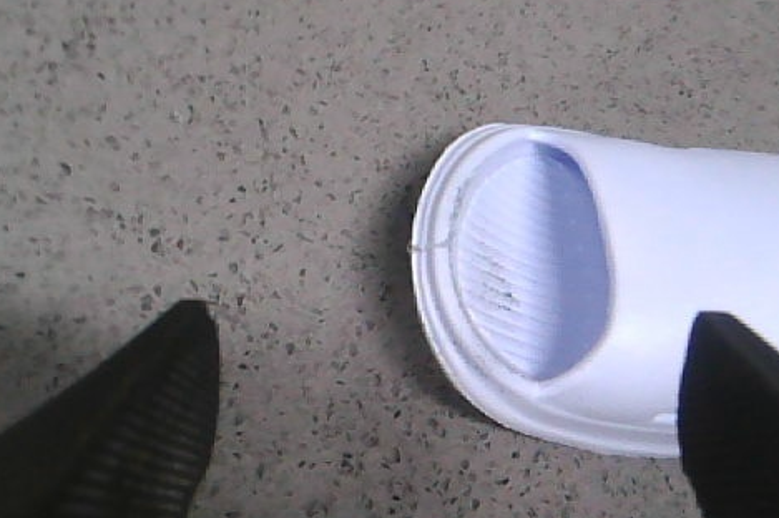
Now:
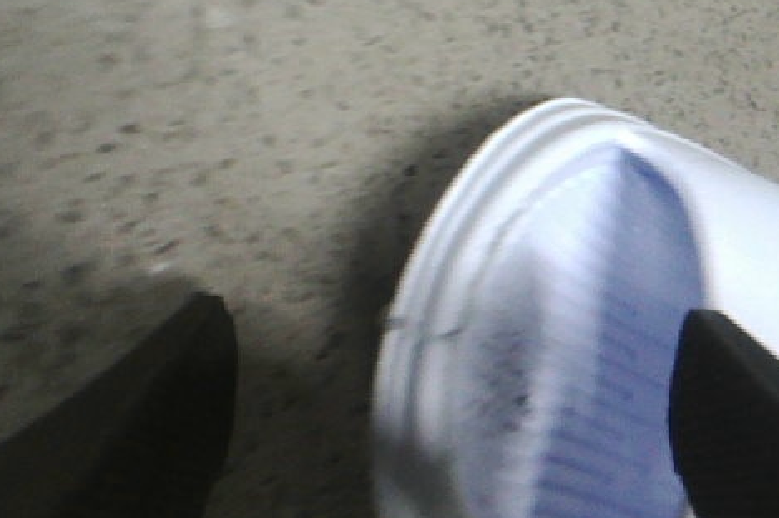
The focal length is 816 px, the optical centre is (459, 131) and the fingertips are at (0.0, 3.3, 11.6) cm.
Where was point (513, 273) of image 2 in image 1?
[478, 215]
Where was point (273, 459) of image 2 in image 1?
[369, 359]
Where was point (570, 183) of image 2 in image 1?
[505, 168]
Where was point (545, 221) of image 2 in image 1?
[491, 187]
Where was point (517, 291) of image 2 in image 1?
[484, 226]
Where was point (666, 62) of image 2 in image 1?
[567, 94]
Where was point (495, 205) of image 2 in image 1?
[454, 177]
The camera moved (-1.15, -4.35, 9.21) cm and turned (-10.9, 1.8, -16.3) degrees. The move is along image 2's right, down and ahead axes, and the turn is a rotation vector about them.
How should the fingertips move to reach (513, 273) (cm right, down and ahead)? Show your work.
Match in image 1: (478, 215)
Lens distortion: small
With the camera's turn undone = (478, 215) rotated by (10.9, -1.8, 16.3) degrees = (450, 60)
Disparity in y = 60 − 273 = -213 px
Pixels from centre = 60 − 131 = -71 px
Depth = (focal length × move down − pixels from centre × move ahead) ÷ disparity = (816 × (-4.35) − (-71) × 9.21) ÷ (-213) = (-3549.6 − (-653.91)) ÷ (-213) = -2895.69 ÷ (-213) = 13.6 cm
Right of the camera = (x − centre x) × depth ÷ focal length = (513 − 459) × 13.6 ÷ 816 = 0.9 cm
Down from the camera = (y − centre y) × depth ÷ focal length = (273 − 131) × 13.6 ÷ 816 = 2.4 cm
Offset = (right, down, depth) − fingertips = (0.9, 2.4, 13.6) − (0.0, 3.3, 11.6) = (0.9, -0.9, 2.0) cm
Between the fingers? no
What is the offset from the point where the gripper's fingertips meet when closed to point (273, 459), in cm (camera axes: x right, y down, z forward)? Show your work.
Match in image 1: (369, 359)
Lens distortion: small
With the camera's turn undone = (369, 359) rotated by (10.9, -1.8, 16.3) degrees = (309, 164)
Disparity in y = 164 − 459 = -295 px
Pixels from centre = 164 − 131 = 33 px
Depth = (focal length × move down − pixels from centre × move ahead) ÷ disparity = (816 × (-4.35) − 33 × 9.21) ÷ (-295) = (-3549.6 − 303.93) ÷ (-295) = -3853.53 ÷ (-295) = 13.1 cm
Right of the camera = (x − centre x) × depth ÷ focal length = (273 − 459) × 13.1 ÷ 816 = -3.0 cm
Down from the camera = (y − centre y) × depth ÷ focal length = (459 − 131) × 13.1 ÷ 816 = 5.3 cm
Offset = (right, down, depth) − fingertips = (-3.0, 5.3, 13.1) − (0.0, 3.3, 11.6) = (-3.0, 2.0, 1.5) cm
Between the fingers? no
